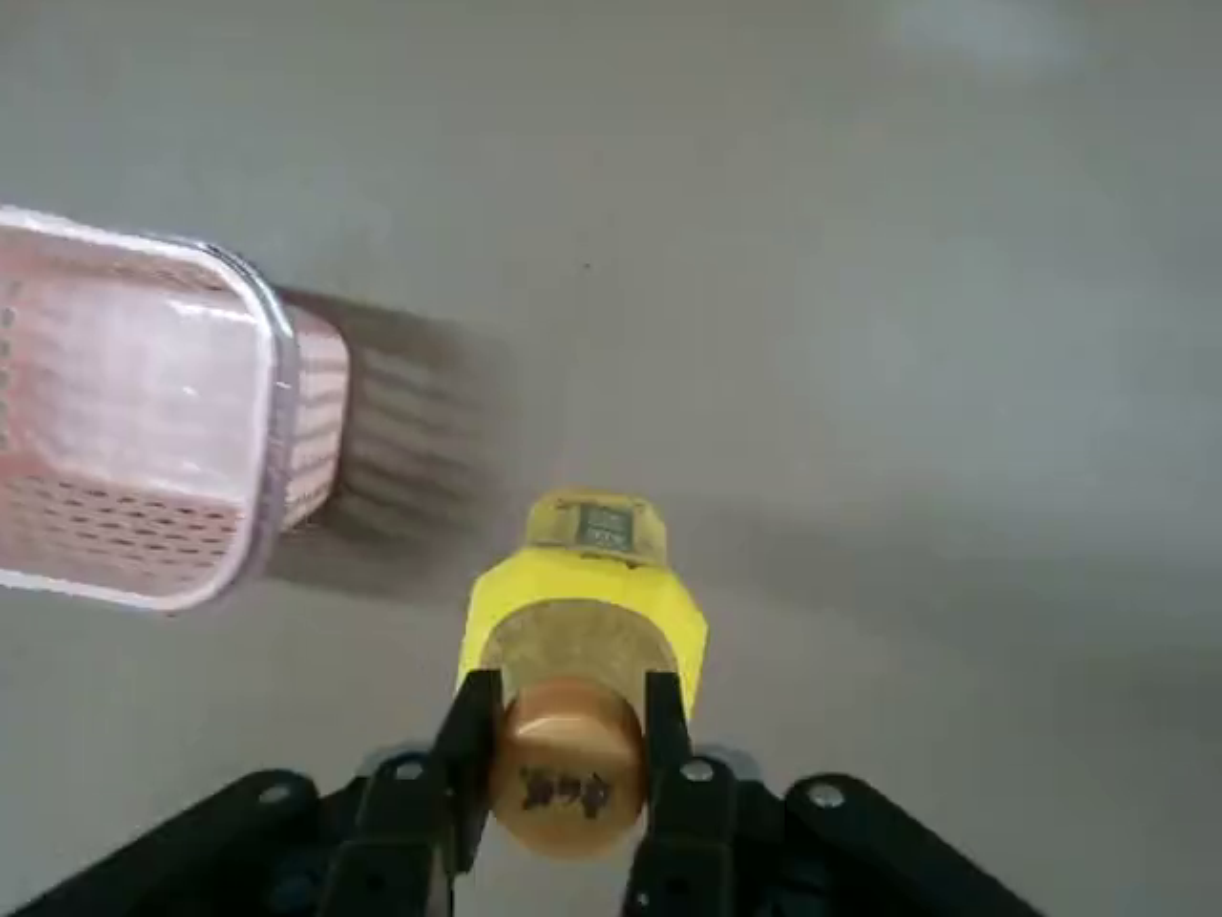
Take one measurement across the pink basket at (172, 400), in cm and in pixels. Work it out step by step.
True span ~ 19.3 cm
Edge pixels: (124, 604), (184, 242)
Span in pixels = sqrt((184 - 124)**2 + (604 - 242)**2) = 367 px
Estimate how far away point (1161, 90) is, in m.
0.522
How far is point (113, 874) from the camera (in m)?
0.087
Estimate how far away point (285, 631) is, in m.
0.572
